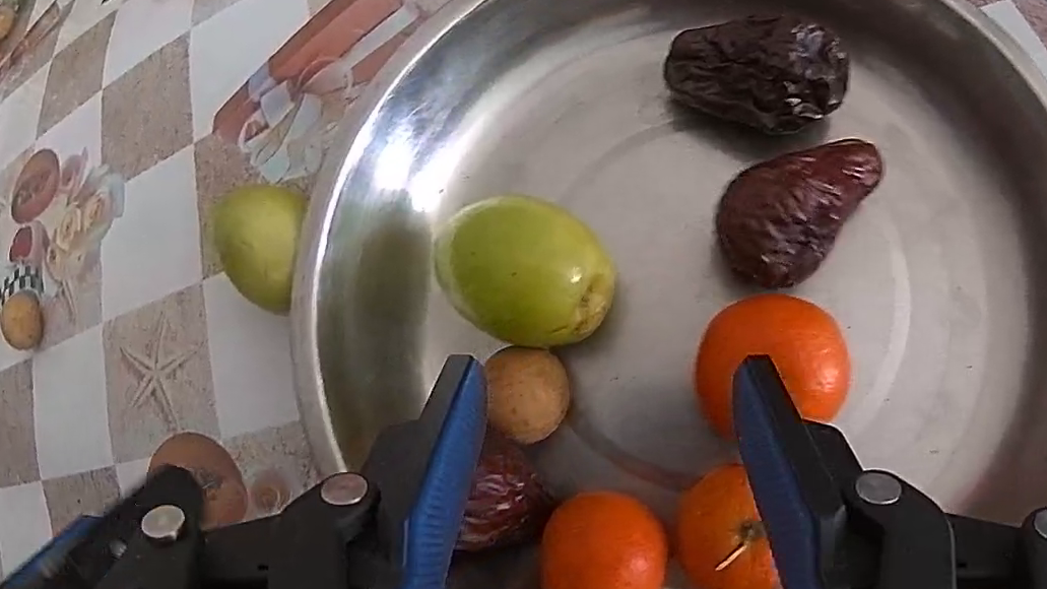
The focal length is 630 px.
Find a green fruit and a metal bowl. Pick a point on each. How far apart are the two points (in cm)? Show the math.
Green fruit: at (519, 267), depth ≈ 14.9 cm
Metal bowl: at (976, 295), depth ≈ 16.2 cm
Offset across the image ≈ 13.2 cm
Depth offset = 16.2 - 14.9 = 1.3 cm
Total distance = √(offset across the image² + depth offset²) = √(13.2² + 1.3²) = 13.3 cm
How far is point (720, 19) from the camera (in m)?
0.20
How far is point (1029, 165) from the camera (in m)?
0.16
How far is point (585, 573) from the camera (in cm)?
12.5
